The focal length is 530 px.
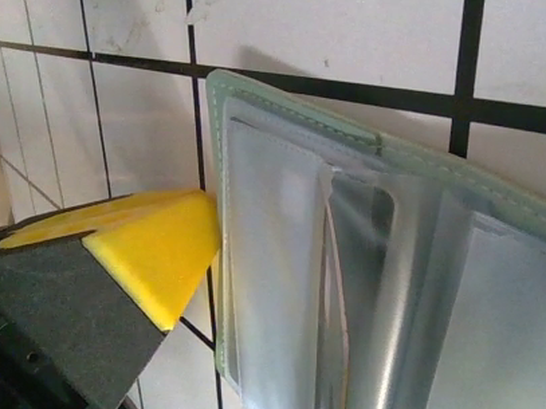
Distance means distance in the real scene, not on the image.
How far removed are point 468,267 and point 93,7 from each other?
19.8 centimetres

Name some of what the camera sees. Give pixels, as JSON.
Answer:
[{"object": "VIP card", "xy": [344, 341]}]

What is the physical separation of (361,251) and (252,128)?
0.04 meters

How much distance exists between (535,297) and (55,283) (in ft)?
0.39

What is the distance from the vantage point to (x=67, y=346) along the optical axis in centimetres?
15.0

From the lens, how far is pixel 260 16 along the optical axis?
0.13 m

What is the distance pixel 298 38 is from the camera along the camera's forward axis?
0.12 metres

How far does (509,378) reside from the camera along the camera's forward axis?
85mm

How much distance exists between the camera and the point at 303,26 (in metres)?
0.12

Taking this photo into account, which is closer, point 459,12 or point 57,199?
point 459,12

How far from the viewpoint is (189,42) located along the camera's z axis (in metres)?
0.17

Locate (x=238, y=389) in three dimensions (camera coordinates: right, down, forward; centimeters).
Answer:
(-1.2, 6.3, 17.8)

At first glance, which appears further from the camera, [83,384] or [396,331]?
[83,384]

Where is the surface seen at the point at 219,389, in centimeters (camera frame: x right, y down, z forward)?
(-2.1, 7.2, 20.4)

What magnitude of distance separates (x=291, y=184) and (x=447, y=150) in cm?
4.2

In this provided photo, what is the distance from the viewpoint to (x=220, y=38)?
15.2 cm

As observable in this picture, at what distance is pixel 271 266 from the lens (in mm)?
140

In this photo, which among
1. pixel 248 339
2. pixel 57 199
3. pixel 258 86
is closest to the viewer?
pixel 258 86
